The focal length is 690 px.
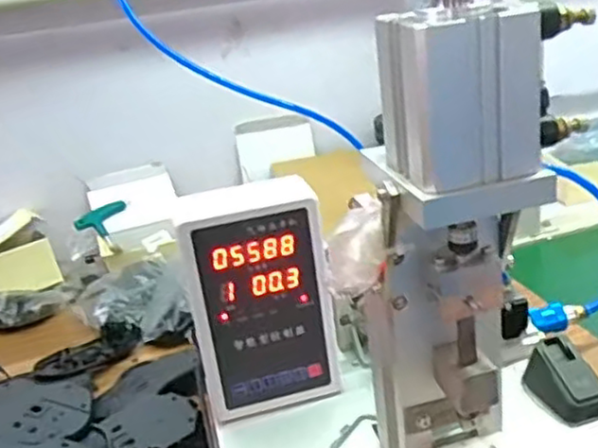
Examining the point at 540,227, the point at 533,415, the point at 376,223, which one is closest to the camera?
the point at 376,223

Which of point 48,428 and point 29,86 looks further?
point 29,86

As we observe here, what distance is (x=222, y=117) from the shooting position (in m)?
1.04

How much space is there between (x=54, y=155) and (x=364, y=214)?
30.55 inches

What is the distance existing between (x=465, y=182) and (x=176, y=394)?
38.4 cm

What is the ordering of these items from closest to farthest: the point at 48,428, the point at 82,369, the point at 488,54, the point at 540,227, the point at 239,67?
the point at 488,54
the point at 48,428
the point at 82,369
the point at 540,227
the point at 239,67

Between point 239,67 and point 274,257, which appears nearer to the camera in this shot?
point 274,257

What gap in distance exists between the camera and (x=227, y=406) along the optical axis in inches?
21.86

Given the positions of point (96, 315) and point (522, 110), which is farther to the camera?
point (96, 315)

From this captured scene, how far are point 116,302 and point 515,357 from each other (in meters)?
0.44

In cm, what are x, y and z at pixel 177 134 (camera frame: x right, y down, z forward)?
(-18.4, -13.6, 105.1)

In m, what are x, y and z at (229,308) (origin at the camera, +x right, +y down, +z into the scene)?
(-0.053, 0.065, 0.532)

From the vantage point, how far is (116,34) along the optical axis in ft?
3.26

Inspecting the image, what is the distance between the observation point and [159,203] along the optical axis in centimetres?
102.4

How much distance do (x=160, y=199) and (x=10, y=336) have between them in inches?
11.67

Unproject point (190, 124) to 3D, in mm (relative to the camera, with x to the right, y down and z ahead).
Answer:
(-164, -151, 1046)

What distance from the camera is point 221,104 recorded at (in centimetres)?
104.2

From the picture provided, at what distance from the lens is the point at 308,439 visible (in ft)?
1.82

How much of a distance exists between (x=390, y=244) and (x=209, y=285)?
0.20 metres

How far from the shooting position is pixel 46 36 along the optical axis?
977 mm

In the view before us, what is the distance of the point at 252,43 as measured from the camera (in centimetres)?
102.3

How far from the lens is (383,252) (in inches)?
14.78

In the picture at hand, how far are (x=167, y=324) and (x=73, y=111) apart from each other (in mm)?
446
